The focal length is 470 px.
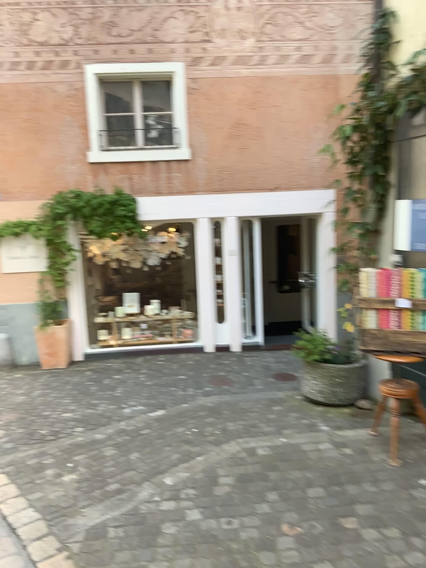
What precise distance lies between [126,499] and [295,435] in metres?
1.41

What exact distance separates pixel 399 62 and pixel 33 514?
14.5 feet

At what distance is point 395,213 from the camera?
13.9 ft

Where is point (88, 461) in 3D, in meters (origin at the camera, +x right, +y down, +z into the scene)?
(-0.92, 1.31, 3.47)

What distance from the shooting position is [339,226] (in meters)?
4.93

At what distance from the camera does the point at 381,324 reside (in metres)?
3.04

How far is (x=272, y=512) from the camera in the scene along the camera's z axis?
2.58 m

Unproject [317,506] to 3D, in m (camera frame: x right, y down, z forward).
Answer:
(0.57, 1.23, 2.62)

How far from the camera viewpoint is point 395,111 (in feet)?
13.5

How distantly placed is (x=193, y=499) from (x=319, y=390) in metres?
2.16

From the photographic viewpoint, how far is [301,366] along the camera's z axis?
15.5 ft

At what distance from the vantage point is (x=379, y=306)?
3.05 m

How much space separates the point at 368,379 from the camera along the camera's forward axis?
4.42 meters

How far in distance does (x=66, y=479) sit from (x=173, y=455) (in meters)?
0.74

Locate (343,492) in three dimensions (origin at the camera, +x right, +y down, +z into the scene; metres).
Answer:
(0.75, 1.21, 2.72)

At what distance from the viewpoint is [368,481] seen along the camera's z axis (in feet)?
9.22

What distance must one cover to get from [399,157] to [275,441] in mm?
2622
